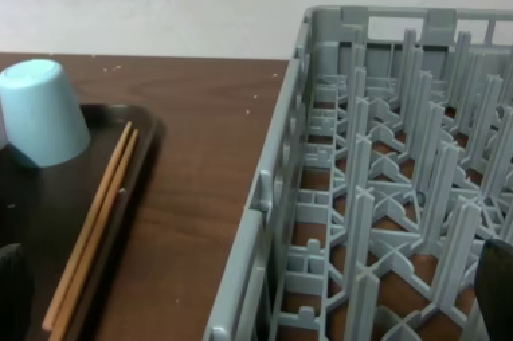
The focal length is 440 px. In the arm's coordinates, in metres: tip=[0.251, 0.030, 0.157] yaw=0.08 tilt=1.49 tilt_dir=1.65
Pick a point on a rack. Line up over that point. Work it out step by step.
Rack: pixel (434, 191)
Where the gripper would land: below the image
Gap right in the image ~ 0.112 m
Gap up in the image ~ 0.164 m
Image right, in the arm's axes = (cos(yaw), sin(yaw)) = (cos(0.08), sin(0.08)) = (0.997, 0.080)
Image up, in the arm's axes = (-sin(yaw), cos(yaw)) = (-0.080, 0.997)
Move = gap right * image right + gap up * image up = 0.112 * (0.997, 0.080) + 0.164 * (-0.080, 0.997) = (0.099, 0.172) m
Goal = tip + move = (0.251, 0.030) + (0.099, 0.172) = (0.350, 0.202) m
Distance to move = sqrt(0.099**2 + 0.172**2) = 0.198 m
Lined up before moving (within 0.02 m)? 0.198 >= 0.02, so no
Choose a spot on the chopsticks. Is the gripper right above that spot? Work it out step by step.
Chopsticks: pixel (91, 236)
Where the gripper would land: below the image
Gap right in the image ~ -0.129 m
Gap up in the image ~ 0.173 m
Image right, in the arm's axes = (cos(yaw), sin(yaw)) = (cos(0.08), sin(0.08)) = (0.997, 0.080)
Image up, in the arm's axes = (-sin(yaw), cos(yaw)) = (-0.080, 0.997)
Move = gap right * image right + gap up * image up = -0.129 * (0.997, 0.080) + 0.173 * (-0.080, 0.997) = (-0.142, 0.162) m
Goal = tip + move = (0.251, 0.030) + (-0.142, 0.162) = (0.109, 0.192) m
Distance to move = sqrt((-0.142)**2 + 0.162**2) = 0.215 m
Lined up (within 0.02 m)? 0.215 >= 0.02, so no
